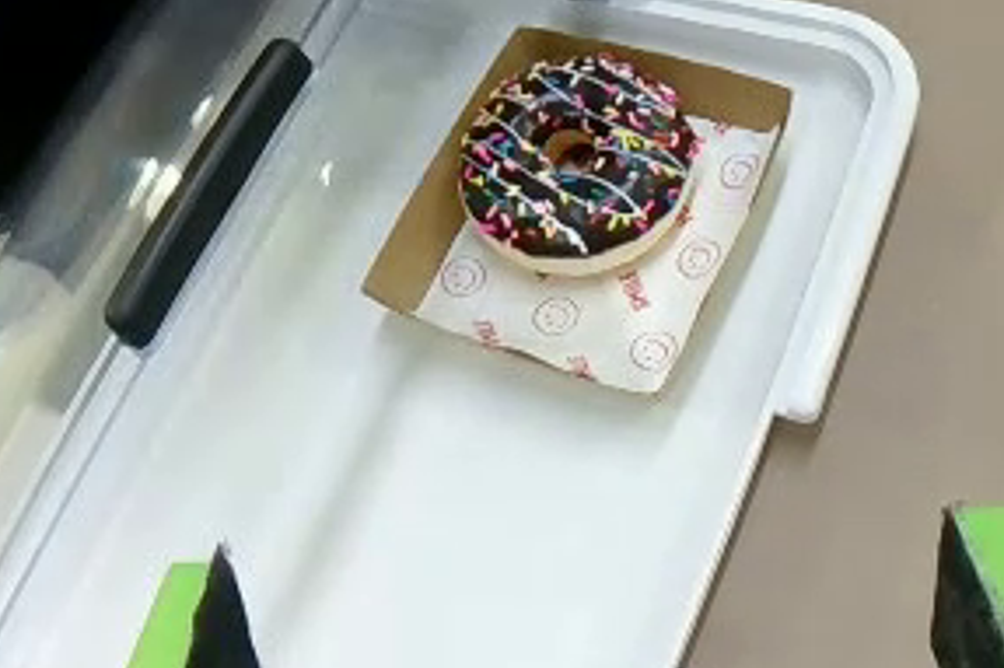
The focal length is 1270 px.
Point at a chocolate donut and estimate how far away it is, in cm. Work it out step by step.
Position in the image: (582, 148)
Edge pixels: (525, 263), (625, 63)
Span in the image = √((625 − 525)² + (263 − 63)²) = 224 px
True span ≈ 9.2 cm
Depth = focal length × true span ÷ span in the image = 1270 × 9.2 ÷ 224 = 52.2 cm
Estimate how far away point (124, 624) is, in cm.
46.1
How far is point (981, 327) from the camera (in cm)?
46.5
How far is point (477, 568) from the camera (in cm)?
44.9
